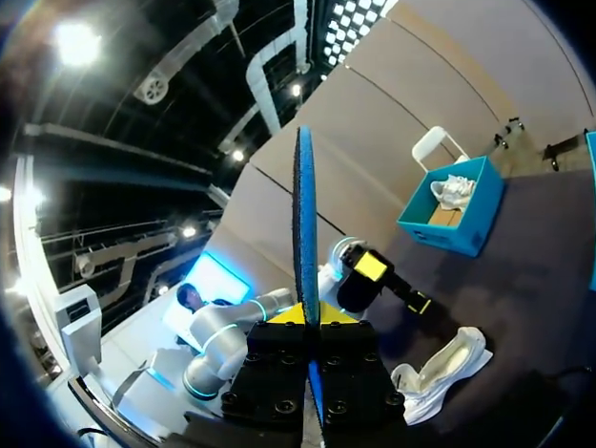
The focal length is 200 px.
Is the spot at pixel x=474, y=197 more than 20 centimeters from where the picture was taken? yes
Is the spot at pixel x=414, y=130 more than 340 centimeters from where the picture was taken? no
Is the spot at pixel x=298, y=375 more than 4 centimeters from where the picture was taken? yes
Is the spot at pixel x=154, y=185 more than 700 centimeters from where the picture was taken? no
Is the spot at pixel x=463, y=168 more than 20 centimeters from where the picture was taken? yes
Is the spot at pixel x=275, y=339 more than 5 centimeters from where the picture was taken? yes
